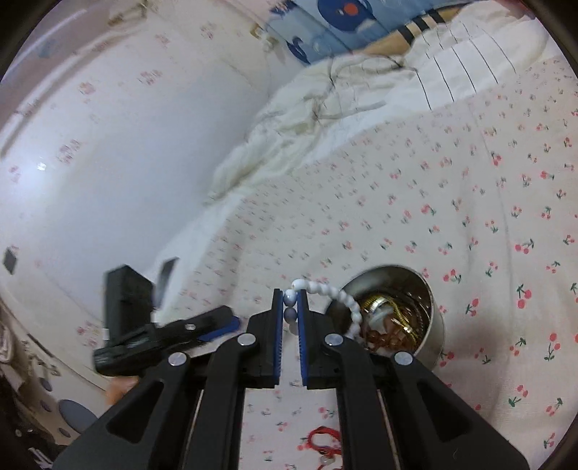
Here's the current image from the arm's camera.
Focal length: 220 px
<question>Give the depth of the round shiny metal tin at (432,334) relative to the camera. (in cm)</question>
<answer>about 11.0 cm</answer>
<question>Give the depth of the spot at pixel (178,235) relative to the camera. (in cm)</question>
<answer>about 65.9 cm</answer>
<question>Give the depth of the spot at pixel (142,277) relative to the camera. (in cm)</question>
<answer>about 22.3 cm</answer>
